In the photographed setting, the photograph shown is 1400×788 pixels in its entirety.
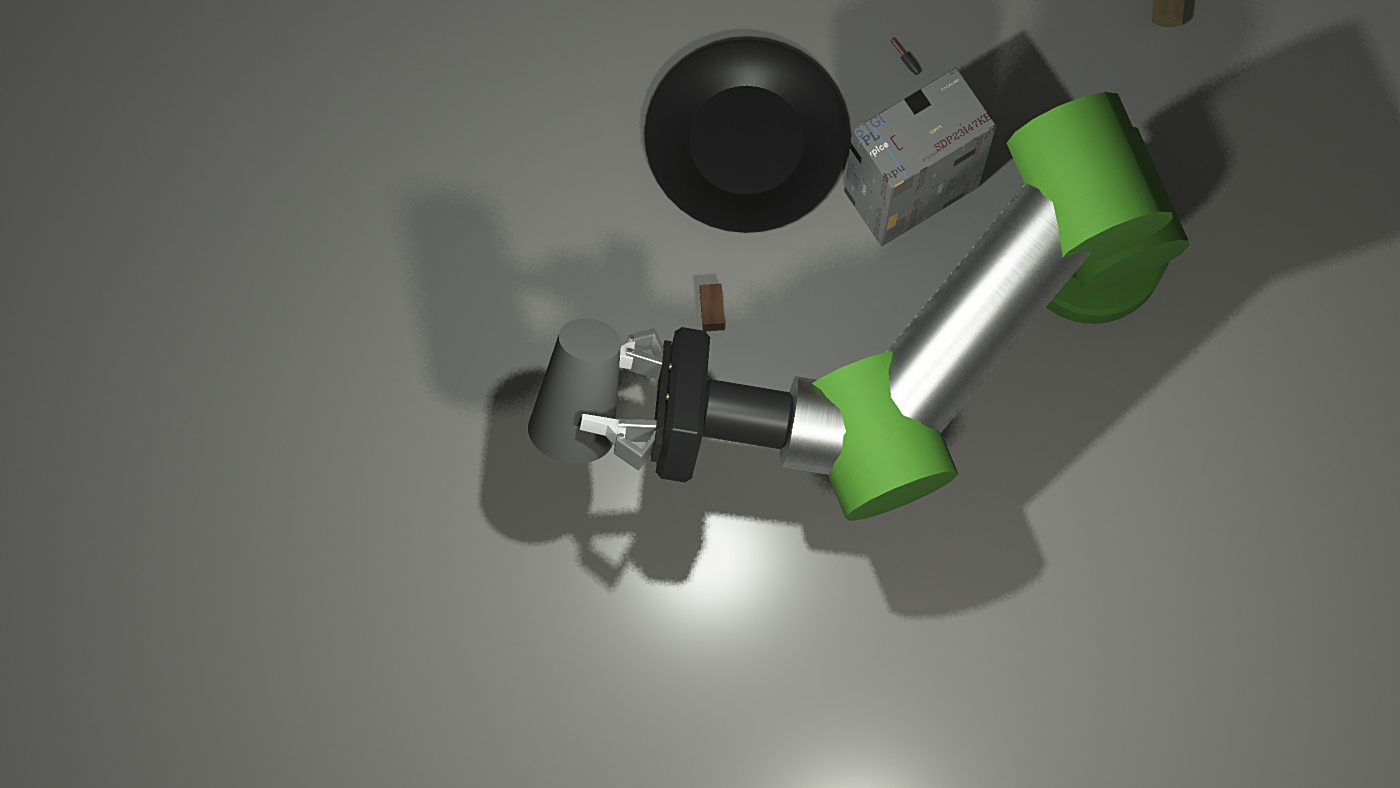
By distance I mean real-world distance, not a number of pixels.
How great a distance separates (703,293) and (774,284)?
0.218 feet

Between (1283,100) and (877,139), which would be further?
(1283,100)

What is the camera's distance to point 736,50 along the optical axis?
95.67 inches

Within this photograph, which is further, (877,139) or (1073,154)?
(877,139)

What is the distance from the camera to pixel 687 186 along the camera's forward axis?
2.405 meters

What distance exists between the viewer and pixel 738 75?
243.2cm

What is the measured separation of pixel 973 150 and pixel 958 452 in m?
0.258

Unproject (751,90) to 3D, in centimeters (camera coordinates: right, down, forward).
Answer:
(4.4, -26.2, 243.3)

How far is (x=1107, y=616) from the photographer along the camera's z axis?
2.327 metres

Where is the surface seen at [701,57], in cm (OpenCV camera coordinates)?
(0.1, -29.0, 242.8)

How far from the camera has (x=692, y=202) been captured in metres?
2.399

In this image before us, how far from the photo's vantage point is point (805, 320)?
2.388 m

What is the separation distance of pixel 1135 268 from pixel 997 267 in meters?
0.184

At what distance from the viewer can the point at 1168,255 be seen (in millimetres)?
2271

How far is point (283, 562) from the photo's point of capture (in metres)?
2.344

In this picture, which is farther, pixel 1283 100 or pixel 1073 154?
pixel 1283 100

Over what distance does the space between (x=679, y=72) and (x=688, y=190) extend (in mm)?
106
